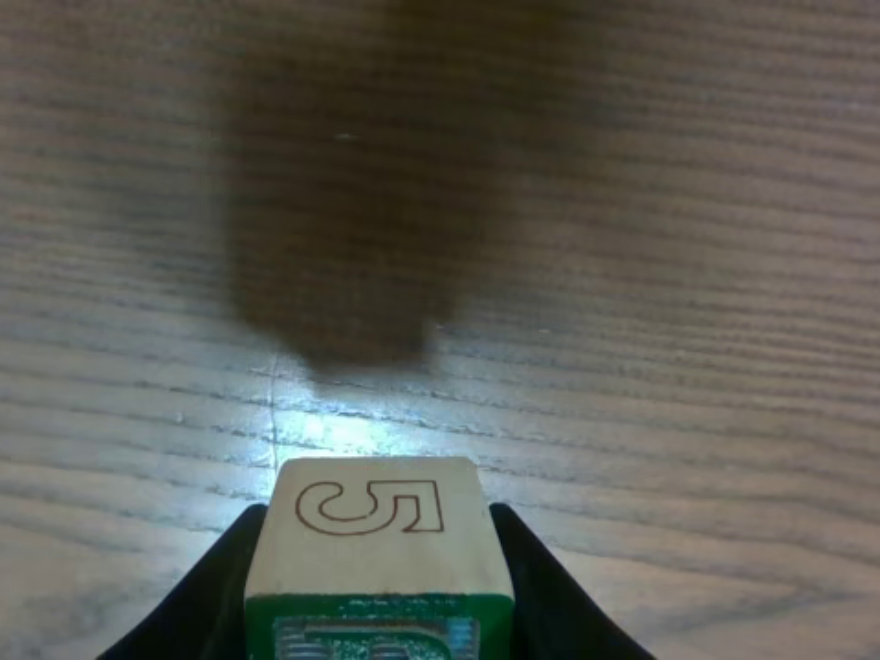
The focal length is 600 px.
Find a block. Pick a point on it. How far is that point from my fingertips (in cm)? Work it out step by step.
Where the fingertips would meet: pixel (361, 541), depth: about 9.5 cm
Block: pixel (376, 585), depth: about 6.8 cm
Ahead = object depth - fingertip depth = 6.8 - 9.5 = -2.7 cm
Right of the fingertips: about 0.2 cm
Down from the fingertips: about -0.5 cm
Straight-line distance = sqrt(ahead^2 + right^2 + down^2) = sqrt((-2.7)^2 + 0.2^2 + (-0.5)^2) = 2.8 cm
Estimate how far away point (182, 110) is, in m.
0.112
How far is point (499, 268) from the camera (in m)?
0.123
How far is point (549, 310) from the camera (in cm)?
12.6
